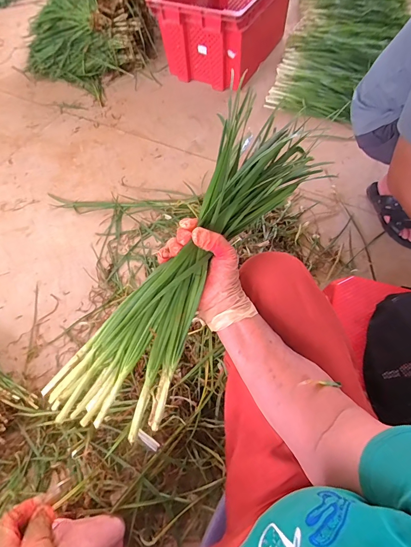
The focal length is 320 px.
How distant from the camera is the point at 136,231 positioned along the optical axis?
42.29 inches

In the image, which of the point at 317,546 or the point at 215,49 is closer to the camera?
the point at 317,546

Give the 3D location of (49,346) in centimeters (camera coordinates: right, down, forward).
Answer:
(-42.8, 20.1, 89.2)

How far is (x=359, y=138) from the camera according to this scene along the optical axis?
0.951 meters

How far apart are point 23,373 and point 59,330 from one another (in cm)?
13.9

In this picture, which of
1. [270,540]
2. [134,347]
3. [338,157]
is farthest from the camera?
[338,157]

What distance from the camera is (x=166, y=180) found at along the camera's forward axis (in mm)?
1187

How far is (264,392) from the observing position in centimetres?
38.6

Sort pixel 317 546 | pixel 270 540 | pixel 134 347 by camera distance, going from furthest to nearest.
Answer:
pixel 134 347
pixel 270 540
pixel 317 546

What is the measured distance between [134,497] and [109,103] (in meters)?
1.488

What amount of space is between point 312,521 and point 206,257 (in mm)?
284

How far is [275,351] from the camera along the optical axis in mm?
393

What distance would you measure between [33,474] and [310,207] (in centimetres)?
106.1

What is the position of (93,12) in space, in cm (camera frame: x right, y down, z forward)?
(-49.5, -115.6, 143.5)

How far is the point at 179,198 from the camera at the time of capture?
112.5 cm

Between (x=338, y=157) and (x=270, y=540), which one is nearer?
(x=270, y=540)

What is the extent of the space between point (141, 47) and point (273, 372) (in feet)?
5.405

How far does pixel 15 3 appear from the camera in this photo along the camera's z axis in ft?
6.821

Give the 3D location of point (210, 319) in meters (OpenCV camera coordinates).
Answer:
(0.007, 0.060, 0.425)

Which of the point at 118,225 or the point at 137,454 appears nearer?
the point at 137,454

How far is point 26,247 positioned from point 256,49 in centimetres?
151.0

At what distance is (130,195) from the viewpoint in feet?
3.801

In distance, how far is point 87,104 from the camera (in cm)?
145.8
